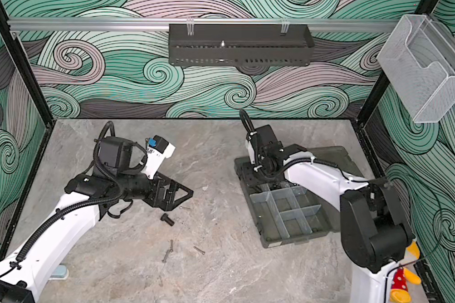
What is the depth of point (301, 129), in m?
1.214
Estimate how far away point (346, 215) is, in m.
0.534
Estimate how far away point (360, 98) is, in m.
1.202
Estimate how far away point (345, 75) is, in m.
1.134
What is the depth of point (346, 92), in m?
1.193
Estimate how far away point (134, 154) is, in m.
1.140
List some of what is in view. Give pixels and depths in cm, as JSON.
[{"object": "silver long screw", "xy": [172, 241], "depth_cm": 93.2}]
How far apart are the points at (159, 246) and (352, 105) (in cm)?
87.5
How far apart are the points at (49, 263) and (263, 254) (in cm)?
61.0
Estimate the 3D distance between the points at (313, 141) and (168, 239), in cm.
62.0
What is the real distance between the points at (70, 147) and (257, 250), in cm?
70.5
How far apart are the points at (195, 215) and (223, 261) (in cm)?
15.7
